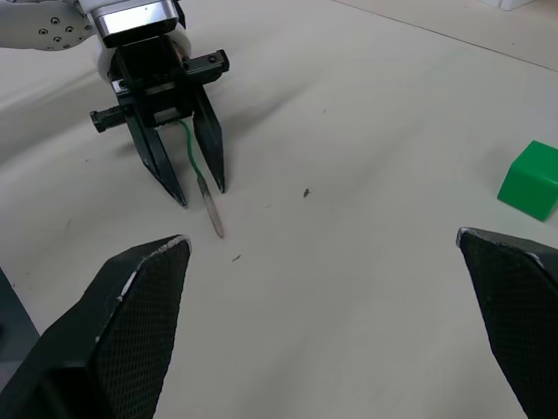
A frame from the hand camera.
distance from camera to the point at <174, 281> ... 3.6 in.
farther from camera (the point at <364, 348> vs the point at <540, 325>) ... The point at <364, 348>.
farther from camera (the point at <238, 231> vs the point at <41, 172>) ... The point at <41, 172>.
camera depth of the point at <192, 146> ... 12.3 in.
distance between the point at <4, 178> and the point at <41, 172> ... 1.3 in.
